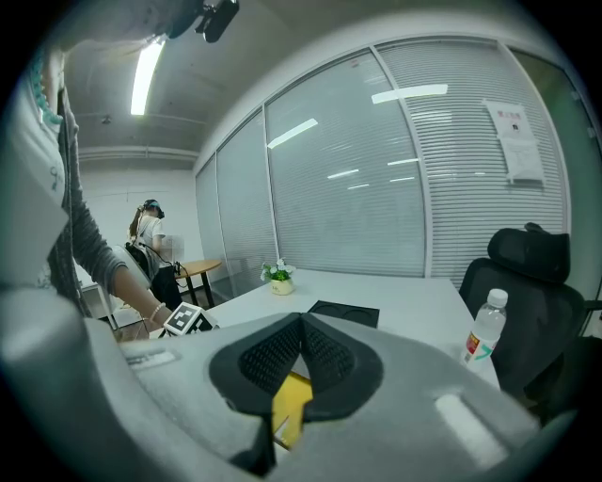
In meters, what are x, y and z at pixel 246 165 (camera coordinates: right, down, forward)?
(-0.611, -0.891, 1.447)

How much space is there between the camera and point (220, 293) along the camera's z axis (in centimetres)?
248.4

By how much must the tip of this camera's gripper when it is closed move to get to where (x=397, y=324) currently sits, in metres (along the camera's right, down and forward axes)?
(0.322, 0.211, 0.268)

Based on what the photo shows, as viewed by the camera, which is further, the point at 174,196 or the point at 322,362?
the point at 174,196

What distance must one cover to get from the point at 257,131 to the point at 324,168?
1.004 metres

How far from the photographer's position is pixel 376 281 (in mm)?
720

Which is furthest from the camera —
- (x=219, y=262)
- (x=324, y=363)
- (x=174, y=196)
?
(x=174, y=196)

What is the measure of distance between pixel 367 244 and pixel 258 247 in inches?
43.33

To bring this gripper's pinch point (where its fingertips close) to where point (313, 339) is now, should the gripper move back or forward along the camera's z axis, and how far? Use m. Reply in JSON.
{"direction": "back", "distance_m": 0.024}

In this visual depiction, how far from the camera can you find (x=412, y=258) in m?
0.692

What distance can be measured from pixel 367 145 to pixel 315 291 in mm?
929

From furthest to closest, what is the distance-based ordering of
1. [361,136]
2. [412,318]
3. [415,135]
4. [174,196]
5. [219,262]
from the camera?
[174,196]
[219,262]
[361,136]
[415,135]
[412,318]

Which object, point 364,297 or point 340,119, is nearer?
point 364,297

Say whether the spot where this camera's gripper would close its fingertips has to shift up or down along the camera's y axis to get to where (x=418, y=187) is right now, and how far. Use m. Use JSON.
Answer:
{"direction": "up", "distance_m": 0.359}

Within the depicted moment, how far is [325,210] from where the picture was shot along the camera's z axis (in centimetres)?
98.1

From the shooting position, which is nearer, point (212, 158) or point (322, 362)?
point (322, 362)

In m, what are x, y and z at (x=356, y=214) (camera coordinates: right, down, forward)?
(0.357, -0.185, 0.857)

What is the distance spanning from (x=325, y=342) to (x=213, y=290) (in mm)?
3448

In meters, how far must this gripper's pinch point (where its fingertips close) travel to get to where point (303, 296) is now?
0.621

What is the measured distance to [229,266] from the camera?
6.661 feet

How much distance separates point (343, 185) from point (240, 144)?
4.837 ft

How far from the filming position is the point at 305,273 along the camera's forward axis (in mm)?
1042

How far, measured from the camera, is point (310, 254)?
43.58 inches

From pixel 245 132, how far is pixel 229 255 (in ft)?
5.498

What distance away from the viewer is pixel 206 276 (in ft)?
6.070

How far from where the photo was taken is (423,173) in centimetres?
57.2

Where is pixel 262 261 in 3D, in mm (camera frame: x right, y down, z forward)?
(-405, 192, 1495)
